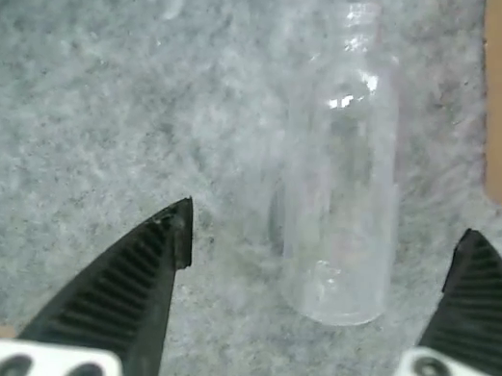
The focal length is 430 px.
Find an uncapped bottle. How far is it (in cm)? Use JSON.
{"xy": [341, 173], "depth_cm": 18.5}
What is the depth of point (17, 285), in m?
0.18
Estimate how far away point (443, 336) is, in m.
0.08
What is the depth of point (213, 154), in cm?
17.3
